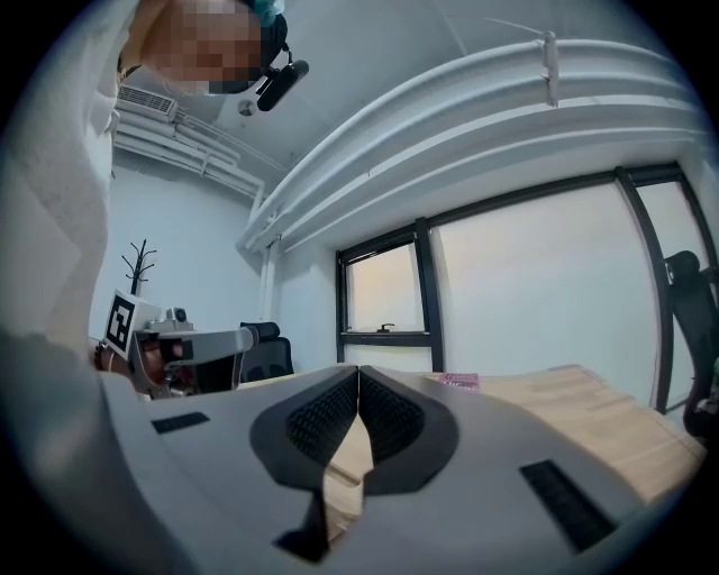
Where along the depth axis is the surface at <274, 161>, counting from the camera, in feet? About 6.3 feet.
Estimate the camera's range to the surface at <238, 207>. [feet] Roughly 6.6 feet from the viewpoint.
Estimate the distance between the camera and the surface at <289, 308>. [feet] Roughly 5.9 feet from the viewpoint.
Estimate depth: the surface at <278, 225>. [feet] Approximately 5.1 feet.
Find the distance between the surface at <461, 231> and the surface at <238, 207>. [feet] About 9.0 feet apart.
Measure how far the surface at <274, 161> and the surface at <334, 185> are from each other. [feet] It's about 5.2 feet.
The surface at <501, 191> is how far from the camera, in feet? 2.9 feet from the camera.
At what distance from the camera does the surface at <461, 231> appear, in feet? Its depth is about 3.7 feet.
